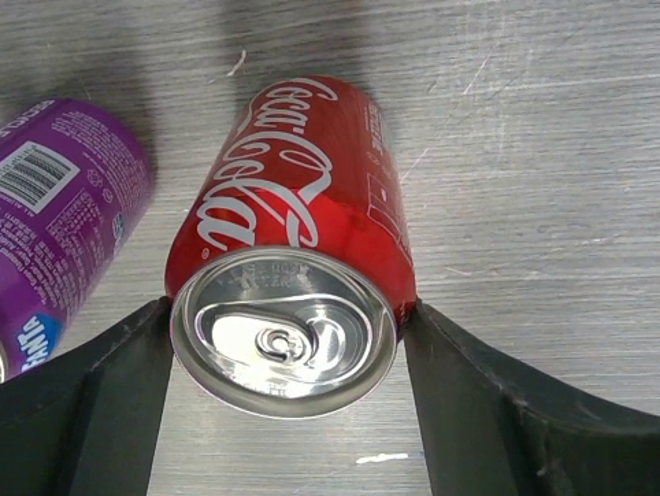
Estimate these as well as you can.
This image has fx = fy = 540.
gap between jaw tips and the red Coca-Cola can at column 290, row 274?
~3 cm.

